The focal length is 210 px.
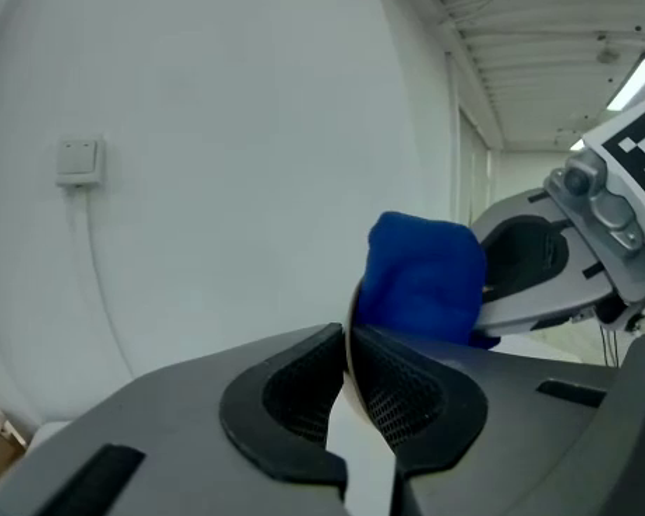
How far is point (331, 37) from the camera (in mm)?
451

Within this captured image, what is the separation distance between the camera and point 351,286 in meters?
0.790

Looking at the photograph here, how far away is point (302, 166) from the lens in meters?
0.532

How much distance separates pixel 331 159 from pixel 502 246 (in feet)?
1.845

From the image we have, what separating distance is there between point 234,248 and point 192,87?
1.189 ft

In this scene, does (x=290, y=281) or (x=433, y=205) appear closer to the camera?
(x=290, y=281)

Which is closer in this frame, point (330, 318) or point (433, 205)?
point (330, 318)

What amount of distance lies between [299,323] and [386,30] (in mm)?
1257

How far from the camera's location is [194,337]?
1.490 ft

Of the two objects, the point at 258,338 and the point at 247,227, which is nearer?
the point at 247,227

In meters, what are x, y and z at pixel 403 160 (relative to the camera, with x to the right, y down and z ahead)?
(0.372, -0.444, 0.861)

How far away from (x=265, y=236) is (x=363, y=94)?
23.92 inches

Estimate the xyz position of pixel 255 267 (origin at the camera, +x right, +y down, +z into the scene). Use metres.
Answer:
(-0.164, 0.025, 0.520)

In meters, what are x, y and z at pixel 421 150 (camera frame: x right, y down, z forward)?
(0.534, -0.569, 0.969)

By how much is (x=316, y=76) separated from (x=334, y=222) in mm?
450

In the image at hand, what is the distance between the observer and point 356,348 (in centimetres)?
10.3

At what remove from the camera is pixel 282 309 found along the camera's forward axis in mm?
601

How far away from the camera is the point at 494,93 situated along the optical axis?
5.343 ft

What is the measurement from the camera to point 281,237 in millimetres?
547

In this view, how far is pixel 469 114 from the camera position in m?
1.941

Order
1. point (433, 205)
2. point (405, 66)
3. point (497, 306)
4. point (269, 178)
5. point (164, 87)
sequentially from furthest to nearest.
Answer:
point (433, 205)
point (405, 66)
point (269, 178)
point (164, 87)
point (497, 306)

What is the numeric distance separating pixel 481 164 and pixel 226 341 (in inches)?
171.68

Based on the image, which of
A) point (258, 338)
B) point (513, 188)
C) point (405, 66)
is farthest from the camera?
point (513, 188)
